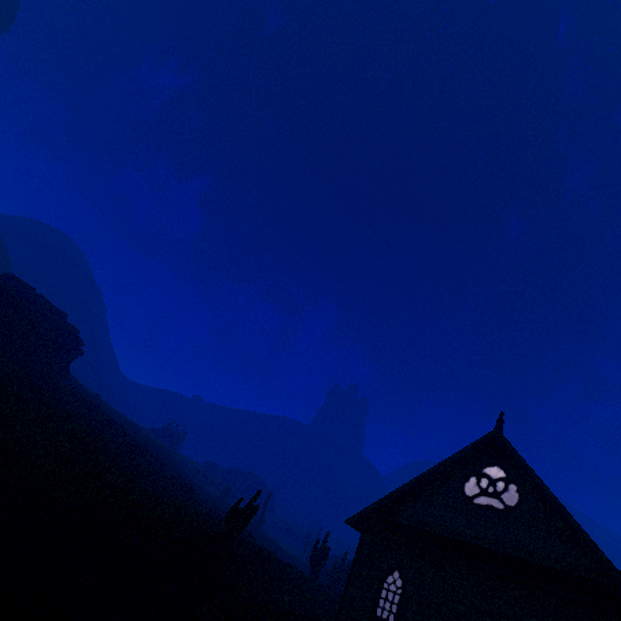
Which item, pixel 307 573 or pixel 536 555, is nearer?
pixel 536 555

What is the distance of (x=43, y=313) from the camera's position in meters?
39.5

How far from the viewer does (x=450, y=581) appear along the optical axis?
1592 cm

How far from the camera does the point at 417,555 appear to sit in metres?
17.1

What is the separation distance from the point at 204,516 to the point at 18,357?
17.1 m

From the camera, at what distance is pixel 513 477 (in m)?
17.2

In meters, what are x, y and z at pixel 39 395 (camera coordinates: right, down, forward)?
(-15.89, 5.07, 25.26)

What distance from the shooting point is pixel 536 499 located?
1623 cm

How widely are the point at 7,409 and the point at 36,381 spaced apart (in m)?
15.0

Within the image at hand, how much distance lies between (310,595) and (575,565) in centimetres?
1608

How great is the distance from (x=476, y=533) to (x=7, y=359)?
29581 mm

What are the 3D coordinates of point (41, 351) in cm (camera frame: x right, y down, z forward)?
(-2155, 345, 3494)

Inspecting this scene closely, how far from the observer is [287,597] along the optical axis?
2286 centimetres

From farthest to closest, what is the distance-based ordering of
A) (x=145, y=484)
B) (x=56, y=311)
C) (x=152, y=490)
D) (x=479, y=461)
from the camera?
1. (x=56, y=311)
2. (x=145, y=484)
3. (x=152, y=490)
4. (x=479, y=461)

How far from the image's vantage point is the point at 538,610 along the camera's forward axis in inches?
553

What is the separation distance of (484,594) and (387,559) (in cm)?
400

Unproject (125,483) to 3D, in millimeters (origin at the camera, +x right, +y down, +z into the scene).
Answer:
(-8559, 8039, 19583)

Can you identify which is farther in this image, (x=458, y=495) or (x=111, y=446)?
(x=111, y=446)

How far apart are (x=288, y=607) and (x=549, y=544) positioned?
1426 cm

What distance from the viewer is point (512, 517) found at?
16.3 m

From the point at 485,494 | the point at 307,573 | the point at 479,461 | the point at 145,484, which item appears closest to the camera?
the point at 485,494

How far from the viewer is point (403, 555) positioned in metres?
17.4

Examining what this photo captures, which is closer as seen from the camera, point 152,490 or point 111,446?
point 152,490
